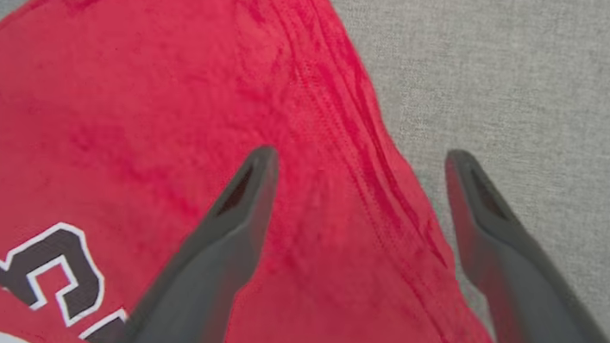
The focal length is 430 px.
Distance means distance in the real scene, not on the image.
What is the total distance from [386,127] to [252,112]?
0.212 feet

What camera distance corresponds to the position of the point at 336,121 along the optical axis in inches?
7.68

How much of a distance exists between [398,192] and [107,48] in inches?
6.39

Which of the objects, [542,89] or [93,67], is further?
[93,67]

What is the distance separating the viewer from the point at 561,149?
17.9 cm

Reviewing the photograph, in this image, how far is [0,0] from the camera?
233 millimetres

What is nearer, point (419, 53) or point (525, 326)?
point (525, 326)

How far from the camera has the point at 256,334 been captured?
21.0 cm

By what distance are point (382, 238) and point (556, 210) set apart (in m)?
0.08

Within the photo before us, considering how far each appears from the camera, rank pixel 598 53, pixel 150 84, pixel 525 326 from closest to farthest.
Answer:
pixel 525 326 < pixel 598 53 < pixel 150 84

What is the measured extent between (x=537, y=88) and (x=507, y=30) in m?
0.03

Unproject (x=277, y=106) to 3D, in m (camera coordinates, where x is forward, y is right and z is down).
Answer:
(0.202, -0.013, -0.031)

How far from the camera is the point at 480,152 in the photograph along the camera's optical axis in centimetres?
18.6

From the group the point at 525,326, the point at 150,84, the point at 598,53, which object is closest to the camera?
the point at 525,326

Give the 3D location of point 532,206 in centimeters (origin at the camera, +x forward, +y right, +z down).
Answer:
(18.3, 10.2, 1.6)

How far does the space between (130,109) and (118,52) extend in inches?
1.21

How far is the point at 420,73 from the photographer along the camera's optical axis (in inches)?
7.45

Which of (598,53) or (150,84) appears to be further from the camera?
(150,84)

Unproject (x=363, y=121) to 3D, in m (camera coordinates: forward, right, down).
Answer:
(0.192, 0.027, -0.023)

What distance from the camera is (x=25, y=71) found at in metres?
0.23

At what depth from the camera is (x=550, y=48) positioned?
7.02 inches

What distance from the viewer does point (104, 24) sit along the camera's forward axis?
218 millimetres

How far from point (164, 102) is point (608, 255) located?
21.8 cm
